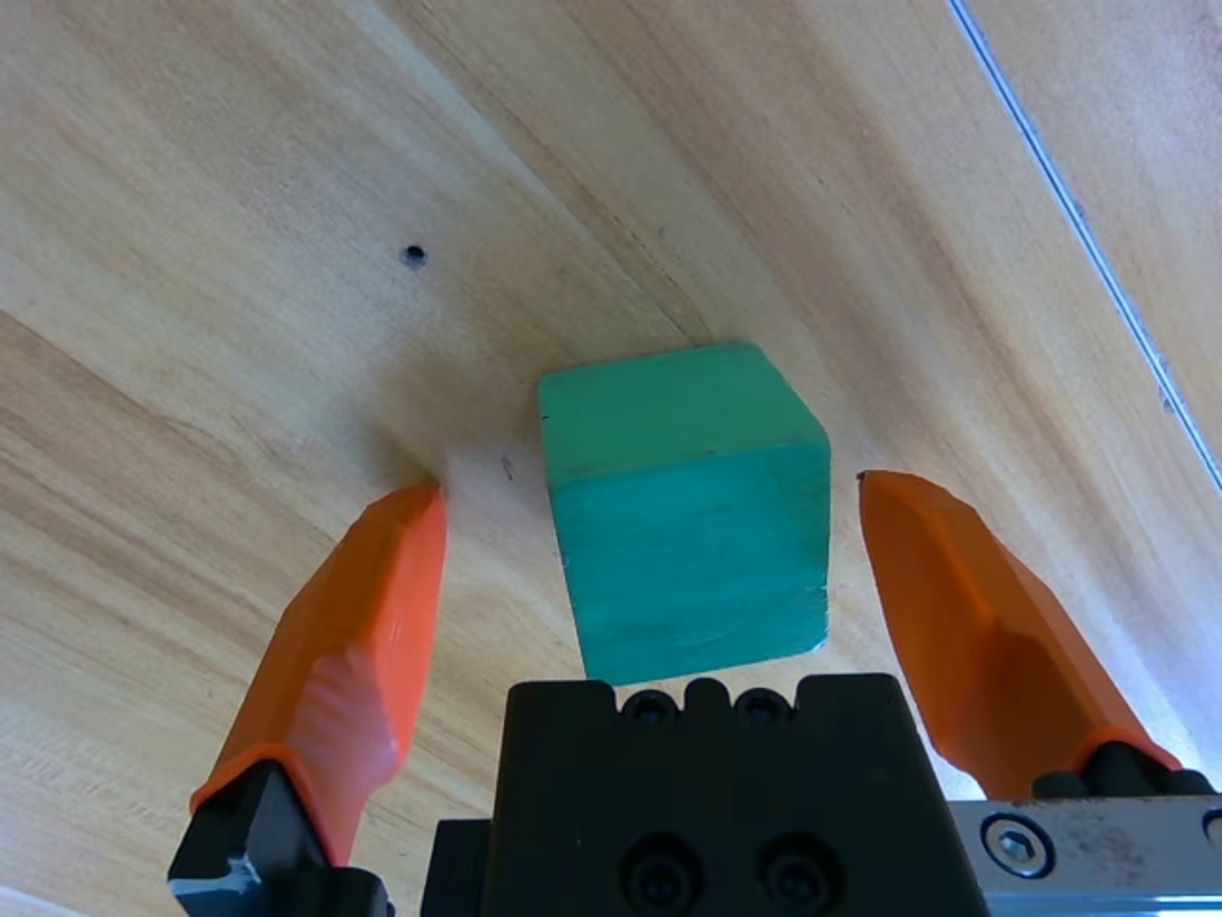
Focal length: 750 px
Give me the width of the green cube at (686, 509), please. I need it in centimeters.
Approximately 4.0 cm.
